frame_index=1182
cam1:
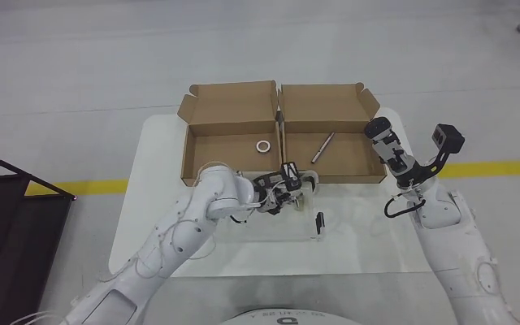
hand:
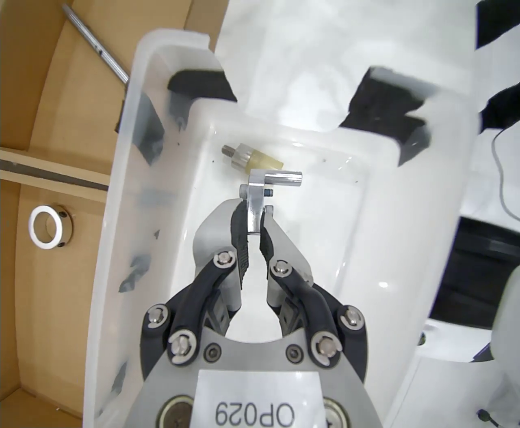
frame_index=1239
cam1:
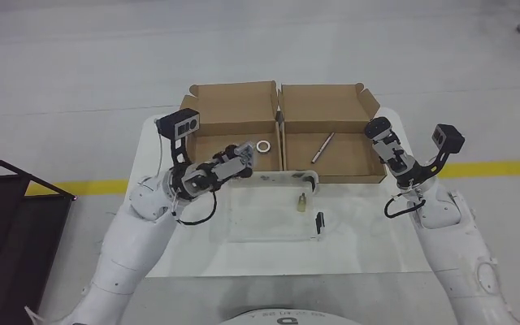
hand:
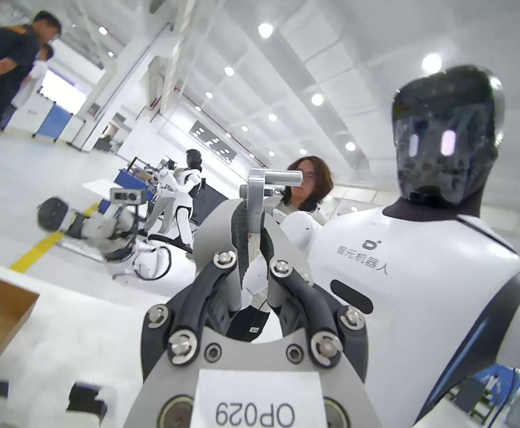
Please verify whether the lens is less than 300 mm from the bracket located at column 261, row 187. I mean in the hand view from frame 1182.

Yep.

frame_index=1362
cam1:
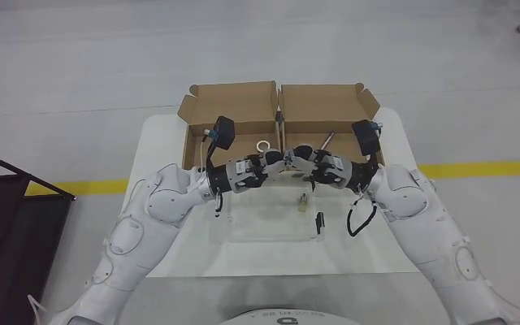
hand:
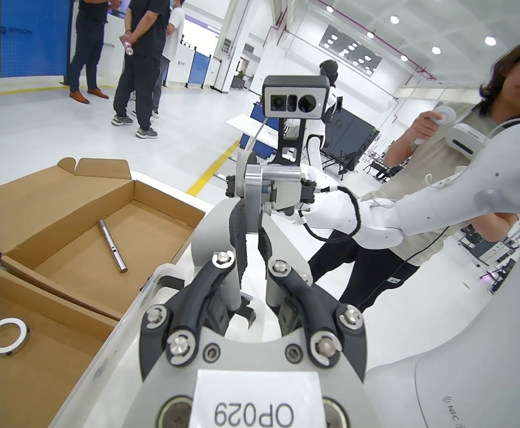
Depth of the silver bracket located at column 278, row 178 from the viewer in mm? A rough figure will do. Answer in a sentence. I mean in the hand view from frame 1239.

The camera is separated from the silver bracket located at column 278, row 178 by 136 mm.

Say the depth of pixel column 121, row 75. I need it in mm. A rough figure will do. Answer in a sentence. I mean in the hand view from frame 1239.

The camera sees pixel column 121, row 75 at a depth of 4606 mm.

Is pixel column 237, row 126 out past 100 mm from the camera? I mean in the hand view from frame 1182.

Yep.

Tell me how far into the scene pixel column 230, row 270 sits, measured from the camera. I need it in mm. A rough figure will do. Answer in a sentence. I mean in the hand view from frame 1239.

Judging by eye, pixel column 230, row 270 is 87 mm from the camera.

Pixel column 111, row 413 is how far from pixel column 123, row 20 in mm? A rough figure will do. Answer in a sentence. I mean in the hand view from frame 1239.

Measured point to point, pixel column 123, row 20 and pixel column 111, row 413 are 7283 mm apart.

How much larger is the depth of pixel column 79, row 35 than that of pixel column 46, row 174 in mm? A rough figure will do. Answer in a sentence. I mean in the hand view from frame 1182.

The difference in camera distance, pixel column 79, row 35 minus pixel column 46, row 174, is 56 mm.

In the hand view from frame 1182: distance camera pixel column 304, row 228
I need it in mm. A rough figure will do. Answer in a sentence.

From the lens, pixel column 304, row 228 is about 199 mm away.

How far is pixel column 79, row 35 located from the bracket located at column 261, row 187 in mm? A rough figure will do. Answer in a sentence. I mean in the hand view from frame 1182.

Between pixel column 79, row 35 and the bracket located at column 261, row 187, the distance is 295 mm.

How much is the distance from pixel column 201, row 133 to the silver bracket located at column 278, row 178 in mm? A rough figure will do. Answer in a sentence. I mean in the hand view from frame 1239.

The distance of pixel column 201, row 133 from the silver bracket located at column 278, row 178 is about 7678 mm.

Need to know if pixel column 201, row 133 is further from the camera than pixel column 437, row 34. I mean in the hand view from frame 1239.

Yep.

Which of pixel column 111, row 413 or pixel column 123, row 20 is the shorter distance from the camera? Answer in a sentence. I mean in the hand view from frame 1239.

Out of pixel column 111, row 413 and pixel column 123, row 20, closest to the camera is pixel column 111, row 413.

